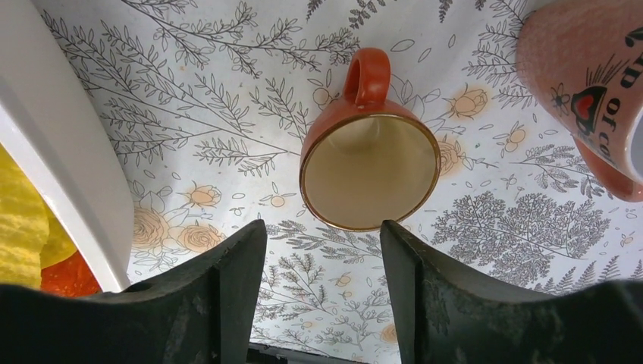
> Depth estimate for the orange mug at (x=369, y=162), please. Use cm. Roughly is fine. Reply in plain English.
From the lens, the orange mug at (x=369, y=162) is about 17 cm away.
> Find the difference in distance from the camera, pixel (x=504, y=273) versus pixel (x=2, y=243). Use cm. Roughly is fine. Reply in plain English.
With pixel (x=2, y=243) set to zero depth, pixel (x=504, y=273) sits at 17 cm.
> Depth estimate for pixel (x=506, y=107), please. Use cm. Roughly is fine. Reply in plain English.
Looking through the camera, pixel (x=506, y=107) is about 20 cm away.
